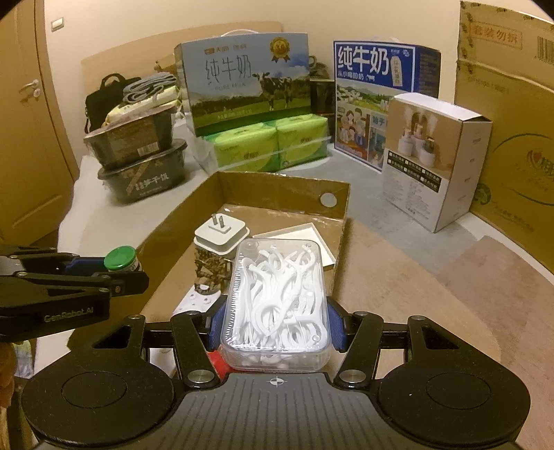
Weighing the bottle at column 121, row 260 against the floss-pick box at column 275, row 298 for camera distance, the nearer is the floss-pick box.
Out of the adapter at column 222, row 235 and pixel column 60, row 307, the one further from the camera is the adapter at column 222, row 235.
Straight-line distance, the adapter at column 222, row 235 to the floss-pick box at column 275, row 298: 215 mm.
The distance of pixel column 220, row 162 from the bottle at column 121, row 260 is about 311 mm.
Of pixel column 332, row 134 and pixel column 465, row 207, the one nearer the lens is pixel column 465, row 207.
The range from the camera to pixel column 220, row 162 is 450 mm.
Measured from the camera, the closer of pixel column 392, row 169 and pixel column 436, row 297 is pixel column 436, row 297.
